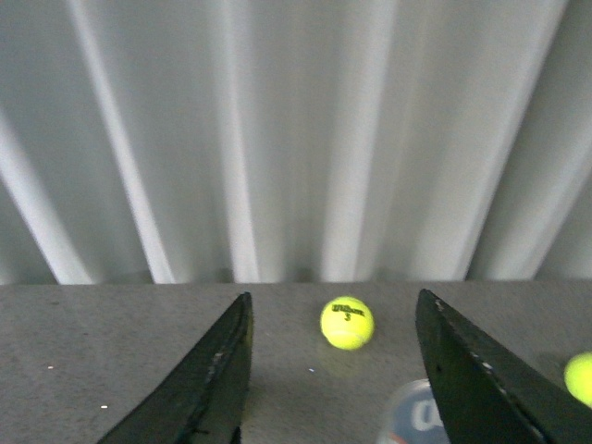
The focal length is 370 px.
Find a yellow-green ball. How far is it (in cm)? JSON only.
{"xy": [346, 318], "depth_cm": 47.4}
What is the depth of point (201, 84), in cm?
42.4
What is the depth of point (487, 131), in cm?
45.4
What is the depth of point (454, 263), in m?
0.581
